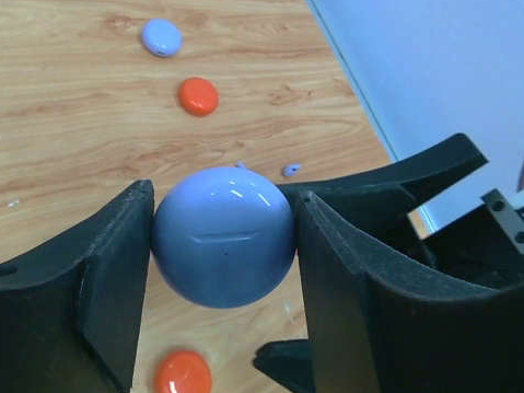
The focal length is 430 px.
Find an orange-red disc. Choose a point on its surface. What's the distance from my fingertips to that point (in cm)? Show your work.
Where the fingertips would meet: pixel (224, 198), depth ≈ 14.9 cm
Orange-red disc: pixel (184, 379), depth ≈ 35.0 cm
Ahead = object depth − fingertip depth = 35.0 − 14.9 = 20.1 cm
Right of the fingertips ≈ -3.4 cm
Down from the fingertips ≈ 17.5 cm
Distance = √(ahead² + right² + down²) = √(20.1² + (-3.4)² + 17.5²) = 26.9 cm
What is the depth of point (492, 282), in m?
0.188
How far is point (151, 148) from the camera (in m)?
0.460
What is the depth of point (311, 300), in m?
0.120
